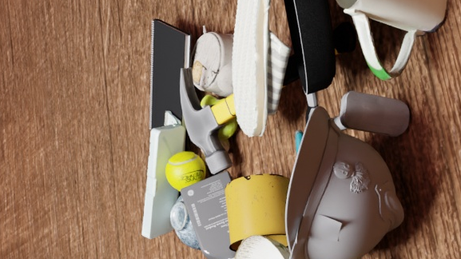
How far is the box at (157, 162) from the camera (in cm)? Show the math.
Edges: (169, 110), (157, 237)
True size: about 21.8 cm
Size in the image = sqrt((169 - 157)^2 + (237 - 110)^2) = 128 px
Focal length: about 730 px
Depth = focal length * true size / size in the image = 730 * 21.8 / 128 = 124.3 cm
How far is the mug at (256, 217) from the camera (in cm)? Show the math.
Edges: (234, 179), (234, 251)
True size: about 10.4 cm
Size in the image = 251 - 179 = 72 px
Depth = focal length * true size / size in the image = 730 * 10.4 / 72 = 105.4 cm
